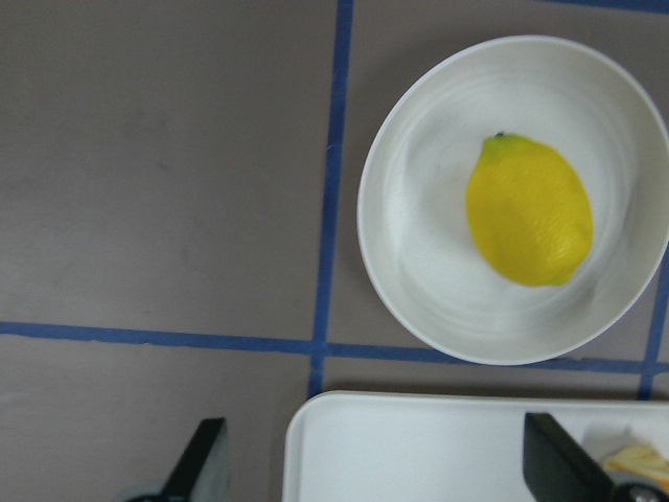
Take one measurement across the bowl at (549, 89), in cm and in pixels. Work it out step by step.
Actual size ≈ 20.1 cm
Opposite edges: (513, 37), (513, 364)
Size in pixels = 364 - 37 = 327 px
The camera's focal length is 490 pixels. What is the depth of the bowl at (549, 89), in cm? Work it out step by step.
Depth = focal length × actual size / size in pixels = 490 × 20.1 / 327 = 30.1 cm
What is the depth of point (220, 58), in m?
0.30
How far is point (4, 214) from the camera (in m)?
0.31
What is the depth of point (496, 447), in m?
0.35
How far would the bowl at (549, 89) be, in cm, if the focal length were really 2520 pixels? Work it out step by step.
Depth = focal length × actual size / size in pixels = 2520 × 20.1 / 327 = 154.9 cm
